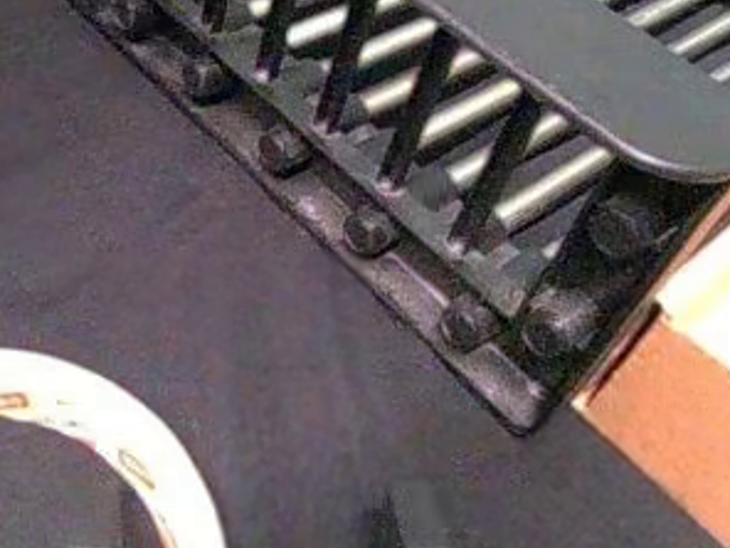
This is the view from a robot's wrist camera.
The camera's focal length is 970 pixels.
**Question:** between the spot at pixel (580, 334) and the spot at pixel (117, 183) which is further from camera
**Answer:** spot at pixel (117, 183)

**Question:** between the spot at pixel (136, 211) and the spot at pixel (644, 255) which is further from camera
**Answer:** spot at pixel (136, 211)

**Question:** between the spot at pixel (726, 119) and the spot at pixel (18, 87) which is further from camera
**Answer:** spot at pixel (18, 87)

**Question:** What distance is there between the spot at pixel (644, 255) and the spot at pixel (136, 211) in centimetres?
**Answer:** 11.8

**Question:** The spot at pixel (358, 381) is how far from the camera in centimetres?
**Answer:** 21.9

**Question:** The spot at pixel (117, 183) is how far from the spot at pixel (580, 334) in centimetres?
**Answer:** 11.6

